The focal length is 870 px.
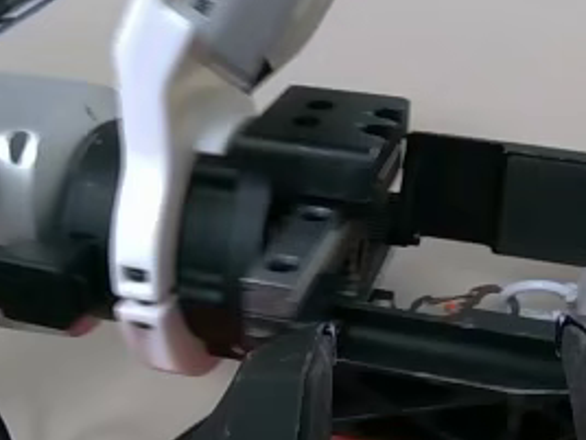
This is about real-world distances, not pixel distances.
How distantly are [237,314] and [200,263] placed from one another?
13 millimetres

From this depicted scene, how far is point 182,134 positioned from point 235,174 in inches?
0.55

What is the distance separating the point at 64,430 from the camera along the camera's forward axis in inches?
11.42

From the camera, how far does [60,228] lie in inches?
7.81

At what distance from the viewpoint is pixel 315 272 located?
0.554 feet

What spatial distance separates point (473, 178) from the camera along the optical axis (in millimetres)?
208

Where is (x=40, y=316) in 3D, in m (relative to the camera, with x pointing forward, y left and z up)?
(0.195, 0.056, -0.022)

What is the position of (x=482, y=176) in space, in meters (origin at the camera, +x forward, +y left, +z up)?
(0.207, -0.046, 0.010)

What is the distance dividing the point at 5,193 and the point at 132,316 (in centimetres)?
4.4

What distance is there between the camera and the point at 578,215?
0.20 metres

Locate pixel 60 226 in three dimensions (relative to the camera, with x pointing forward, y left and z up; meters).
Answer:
(0.198, 0.052, -0.002)

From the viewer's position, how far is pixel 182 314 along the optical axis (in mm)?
181

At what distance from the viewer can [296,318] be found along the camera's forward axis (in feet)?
0.54

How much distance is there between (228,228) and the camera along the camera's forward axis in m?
0.18

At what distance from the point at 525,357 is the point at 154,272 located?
7.5 centimetres

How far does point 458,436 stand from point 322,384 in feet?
0.23

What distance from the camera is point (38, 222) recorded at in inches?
7.78
